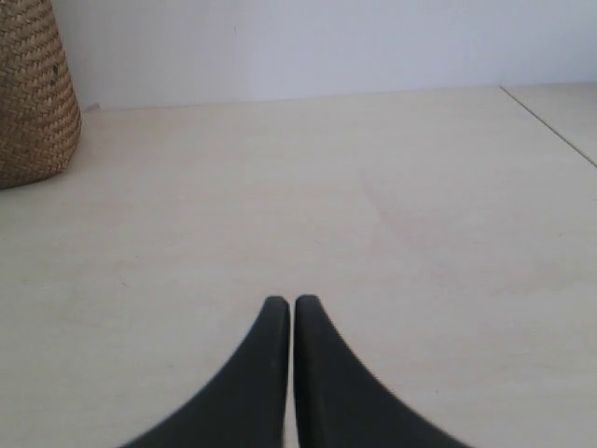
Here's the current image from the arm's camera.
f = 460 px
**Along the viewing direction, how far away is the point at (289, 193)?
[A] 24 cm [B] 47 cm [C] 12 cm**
B

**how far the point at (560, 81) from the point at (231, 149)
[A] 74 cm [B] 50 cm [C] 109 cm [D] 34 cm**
B

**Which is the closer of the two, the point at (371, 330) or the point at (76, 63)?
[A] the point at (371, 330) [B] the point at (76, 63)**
A

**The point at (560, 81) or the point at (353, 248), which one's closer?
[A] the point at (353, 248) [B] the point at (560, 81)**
A

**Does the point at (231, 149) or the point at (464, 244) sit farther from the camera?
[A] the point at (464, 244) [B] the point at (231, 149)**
B

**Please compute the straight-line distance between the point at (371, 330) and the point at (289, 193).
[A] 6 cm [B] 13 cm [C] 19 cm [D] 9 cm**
C

